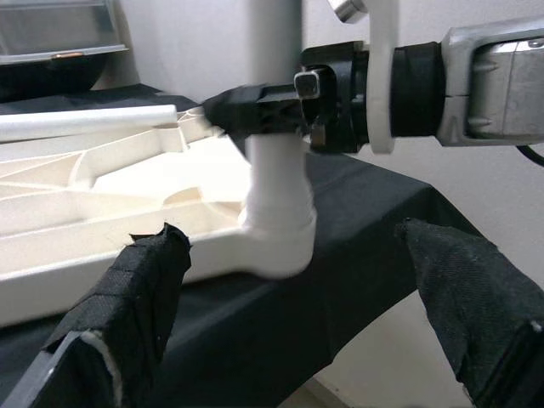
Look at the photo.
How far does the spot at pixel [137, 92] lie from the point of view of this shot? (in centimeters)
92.7 centimeters

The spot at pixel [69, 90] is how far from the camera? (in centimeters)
91.3 centimeters

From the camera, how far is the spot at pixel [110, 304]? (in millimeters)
65 millimeters

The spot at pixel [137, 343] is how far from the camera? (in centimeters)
7.1 centimeters

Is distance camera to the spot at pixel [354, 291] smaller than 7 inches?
No

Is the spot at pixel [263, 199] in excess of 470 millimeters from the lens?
No

